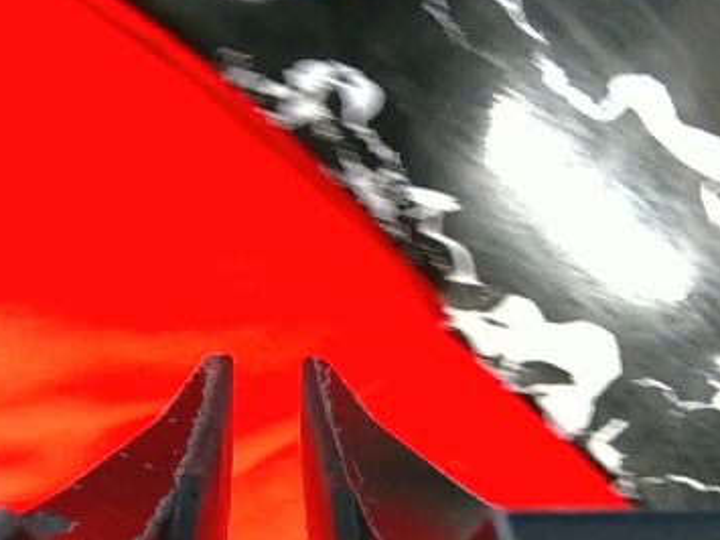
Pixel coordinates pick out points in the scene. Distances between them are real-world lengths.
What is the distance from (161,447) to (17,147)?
0.109m

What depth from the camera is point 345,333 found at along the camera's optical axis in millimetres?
188

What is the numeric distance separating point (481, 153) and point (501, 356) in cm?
4.8

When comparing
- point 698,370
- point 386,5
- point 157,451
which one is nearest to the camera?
point 157,451

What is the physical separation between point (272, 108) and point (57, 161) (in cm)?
5.2

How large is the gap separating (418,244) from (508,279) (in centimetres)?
2.1

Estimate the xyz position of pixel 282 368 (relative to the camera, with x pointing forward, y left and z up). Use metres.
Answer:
(0.191, 0.019, -0.024)

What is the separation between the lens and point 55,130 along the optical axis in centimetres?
17.6

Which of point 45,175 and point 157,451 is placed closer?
point 157,451

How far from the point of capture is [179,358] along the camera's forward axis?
0.193m

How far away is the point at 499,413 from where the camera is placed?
19.3cm

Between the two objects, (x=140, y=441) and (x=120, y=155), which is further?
(x=120, y=155)

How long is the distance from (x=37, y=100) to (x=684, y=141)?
5.52 inches

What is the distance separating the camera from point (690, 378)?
18.8cm

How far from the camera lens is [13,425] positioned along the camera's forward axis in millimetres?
198

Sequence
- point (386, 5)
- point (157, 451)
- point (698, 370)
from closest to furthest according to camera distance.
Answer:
point (157, 451)
point (386, 5)
point (698, 370)

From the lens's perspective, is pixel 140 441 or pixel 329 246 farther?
pixel 329 246

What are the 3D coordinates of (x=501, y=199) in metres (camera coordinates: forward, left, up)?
(0.177, -0.030, 0.015)

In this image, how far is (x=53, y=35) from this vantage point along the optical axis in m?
0.170

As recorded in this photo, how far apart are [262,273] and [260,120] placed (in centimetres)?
3.5

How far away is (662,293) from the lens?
0.181 meters

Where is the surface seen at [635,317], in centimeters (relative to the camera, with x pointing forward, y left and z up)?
(18.4, -6.1, -1.1)

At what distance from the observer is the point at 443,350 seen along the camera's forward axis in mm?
189
